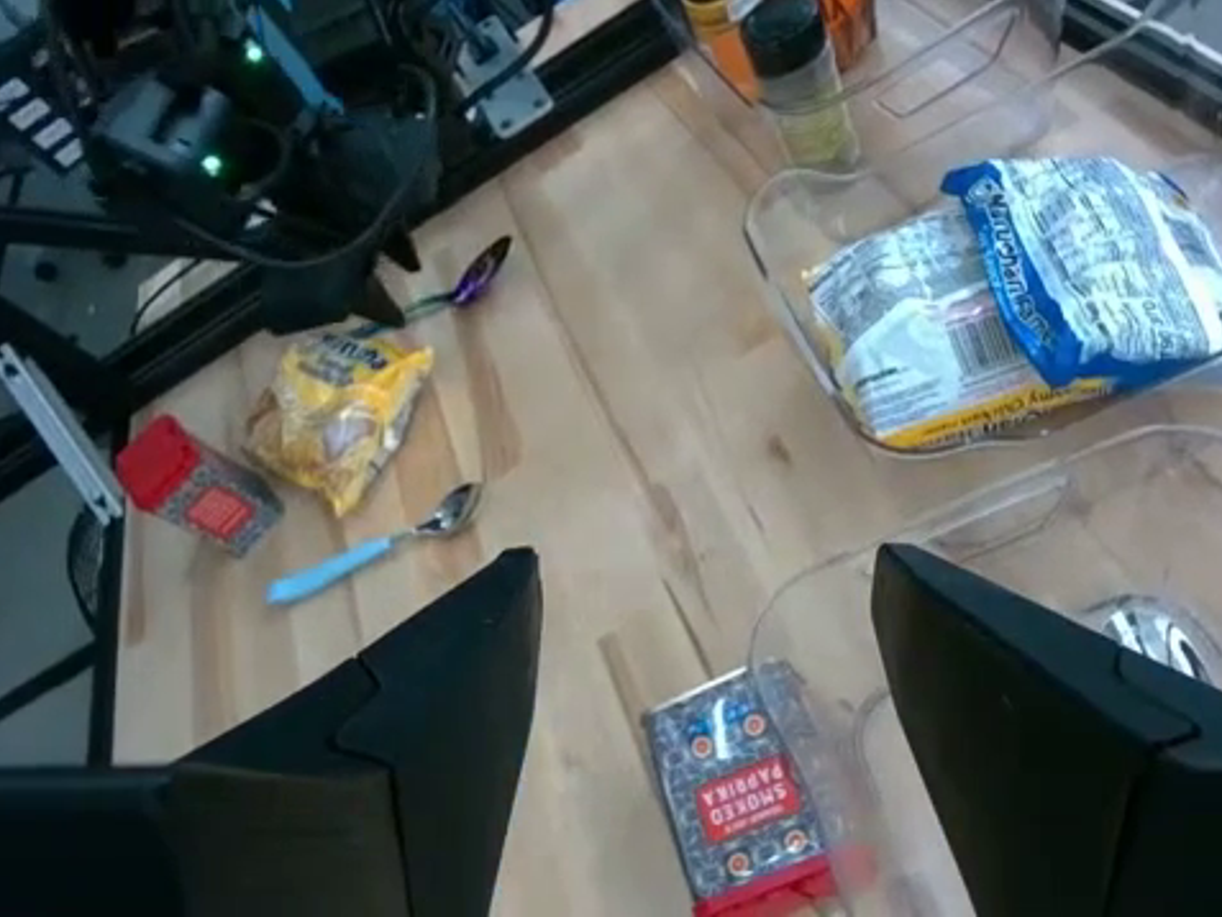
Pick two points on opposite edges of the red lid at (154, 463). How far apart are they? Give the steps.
True span ≈ 4.7 cm
Endpoints: (128, 490), (186, 432)
Span in the image = √((186 − 128)² + (490 − 432)²) = 82 px
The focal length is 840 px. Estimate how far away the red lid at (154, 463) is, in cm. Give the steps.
Depth = focal length × true span / span in the image = 840 × 4.7 / 82 = 48.1 cm
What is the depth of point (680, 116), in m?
0.61
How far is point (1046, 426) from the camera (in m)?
0.38
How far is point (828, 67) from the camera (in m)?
0.45
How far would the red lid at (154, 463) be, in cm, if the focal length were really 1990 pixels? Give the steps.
Depth = focal length × true span / span in the image = 1990 × 4.7 / 82 = 114.1 cm
